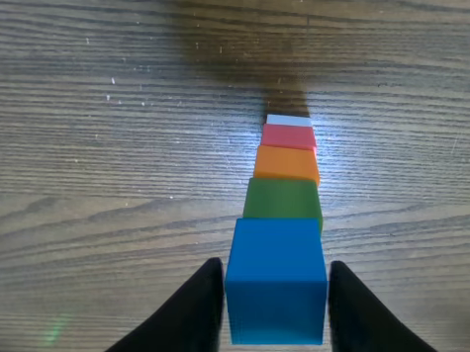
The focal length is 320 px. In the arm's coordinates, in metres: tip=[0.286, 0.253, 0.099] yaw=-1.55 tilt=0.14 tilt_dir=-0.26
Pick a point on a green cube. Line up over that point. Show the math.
Green cube: pixel (283, 202)
Where the gripper would land: (276, 273)
Offset right in the image: about 0.002 m
Offset up in the image: about 0.009 m
Image right, in the arm's axes = (cos(yaw), sin(yaw)) = (cos(-1.55), sin(-1.55)) = (0.021, -1.000)
Image up, in the arm's axes = (-sin(yaw), cos(yaw)) = (1.000, 0.021)
Move = offset right * image right + offset up * image up = 0.002 * (0.021, -1.000) + 0.009 * (1.000, 0.021) = (0.009, -0.002) m
New position = tip + move = (0.286, 0.253) + (0.009, -0.002) = (0.295, 0.251) m
Length of the move = sqrt(0.009^2 + (-0.002)^2) = 0.009 m
Lined up already (within 0.02 m)? 0.009 < 0.02, so yes
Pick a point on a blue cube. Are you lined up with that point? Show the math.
Blue cube: pixel (275, 255)
Where the gripper would land: (276, 273)
Offset right in the image: about 0.000 m
Offset up in the image: about 0.013 m
Image right, in the arm's axes = (cos(yaw), sin(yaw)) = (cos(-1.55), sin(-1.55)) = (0.021, -1.000)
Image up, in the arm's axes = (-sin(yaw), cos(yaw)) = (1.000, 0.021)
Move = offset right * image right + offset up * image up = 0.000 * (0.021, -1.000) + 0.013 * (1.000, 0.021) = (0.013, 0.000) m
New position = tip + move = (0.286, 0.253) + (0.013, 0.000) = (0.299, 0.253) m
Length of the move = sqrt(0.013^2 + 0.000^2) = 0.013 m
Lined up (within 0.02 m)? 0.013 < 0.02, so yes
